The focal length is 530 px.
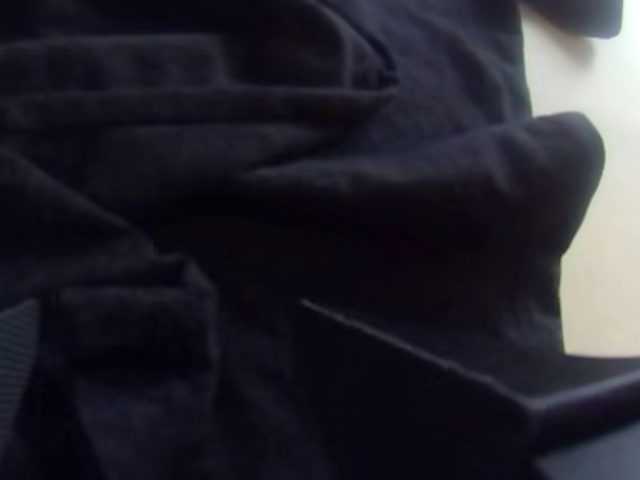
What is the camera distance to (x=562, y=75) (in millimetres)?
240

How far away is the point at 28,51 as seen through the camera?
12.3cm

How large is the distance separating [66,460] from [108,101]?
3.60 inches

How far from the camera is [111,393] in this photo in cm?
10.7

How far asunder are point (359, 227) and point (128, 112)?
0.070 meters

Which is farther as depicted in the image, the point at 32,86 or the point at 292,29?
the point at 292,29

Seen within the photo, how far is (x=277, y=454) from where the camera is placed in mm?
130

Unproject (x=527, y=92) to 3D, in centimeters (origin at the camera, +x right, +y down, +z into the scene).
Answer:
(9.3, -5.9, 21.3)

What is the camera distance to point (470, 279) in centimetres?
16.0

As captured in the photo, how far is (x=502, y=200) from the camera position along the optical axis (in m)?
0.151

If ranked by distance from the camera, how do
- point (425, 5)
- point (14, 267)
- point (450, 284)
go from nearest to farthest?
point (14, 267), point (450, 284), point (425, 5)

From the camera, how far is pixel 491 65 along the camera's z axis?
20.9cm

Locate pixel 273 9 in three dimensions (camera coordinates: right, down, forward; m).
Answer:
(-0.012, -0.075, 0.161)

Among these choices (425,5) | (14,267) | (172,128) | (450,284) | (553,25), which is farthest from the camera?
(553,25)

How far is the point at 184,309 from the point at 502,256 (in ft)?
0.325

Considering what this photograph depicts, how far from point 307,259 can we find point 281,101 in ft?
0.151

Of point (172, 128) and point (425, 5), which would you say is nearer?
point (172, 128)

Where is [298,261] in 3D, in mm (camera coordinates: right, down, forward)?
(-6, 6, 143)

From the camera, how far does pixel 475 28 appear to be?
0.719 ft

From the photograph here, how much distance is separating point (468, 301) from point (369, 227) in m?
0.043

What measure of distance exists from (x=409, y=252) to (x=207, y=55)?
0.276 feet

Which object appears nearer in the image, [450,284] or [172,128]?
[172,128]

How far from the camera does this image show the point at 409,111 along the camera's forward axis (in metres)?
0.186
